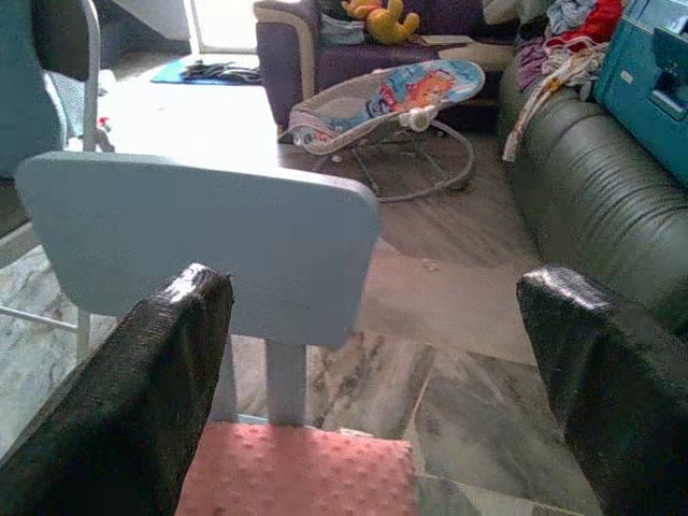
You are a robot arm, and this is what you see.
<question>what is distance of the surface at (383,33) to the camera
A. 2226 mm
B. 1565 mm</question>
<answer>B.</answer>
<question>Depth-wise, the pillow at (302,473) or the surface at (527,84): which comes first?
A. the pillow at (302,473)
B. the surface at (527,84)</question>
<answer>A.</answer>
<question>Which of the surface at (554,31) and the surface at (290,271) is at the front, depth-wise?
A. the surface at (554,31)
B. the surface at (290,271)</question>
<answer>B.</answer>
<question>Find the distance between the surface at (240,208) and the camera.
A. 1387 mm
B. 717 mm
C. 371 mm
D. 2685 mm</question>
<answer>C.</answer>
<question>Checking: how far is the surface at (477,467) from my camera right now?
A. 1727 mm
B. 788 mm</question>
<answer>B.</answer>
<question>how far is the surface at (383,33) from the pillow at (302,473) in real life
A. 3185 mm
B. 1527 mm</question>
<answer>B.</answer>
